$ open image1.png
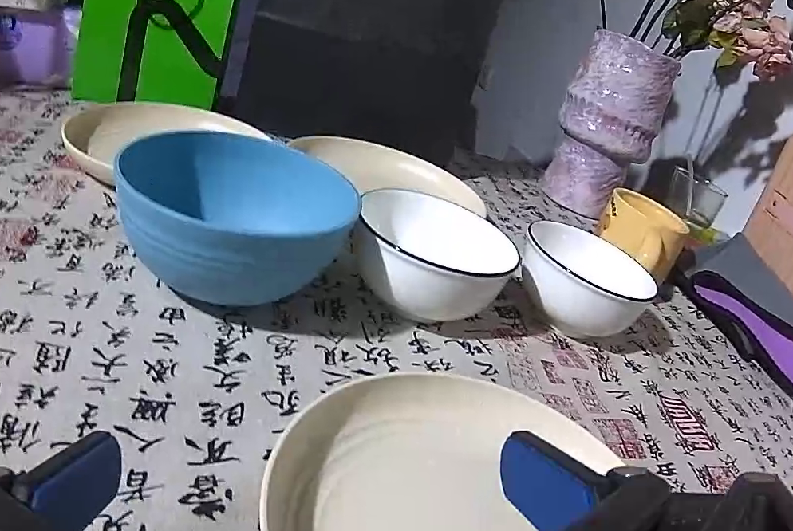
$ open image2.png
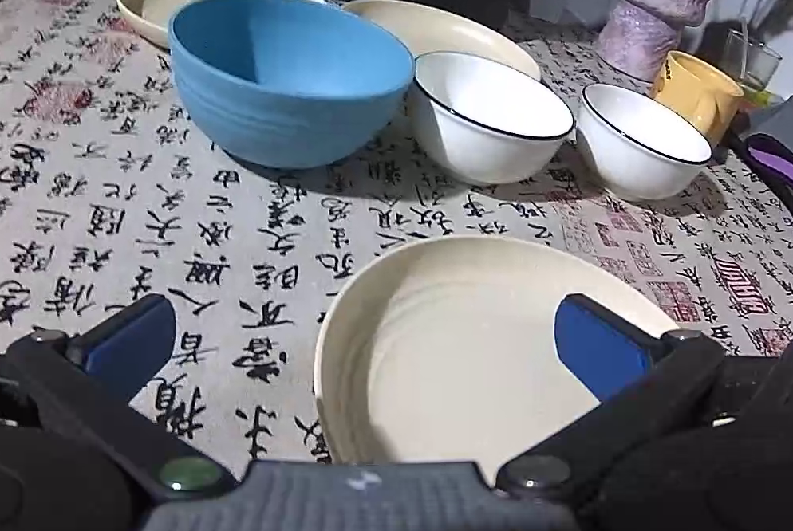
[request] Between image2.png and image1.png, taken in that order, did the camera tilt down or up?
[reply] up
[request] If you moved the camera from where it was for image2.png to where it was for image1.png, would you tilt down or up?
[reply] up
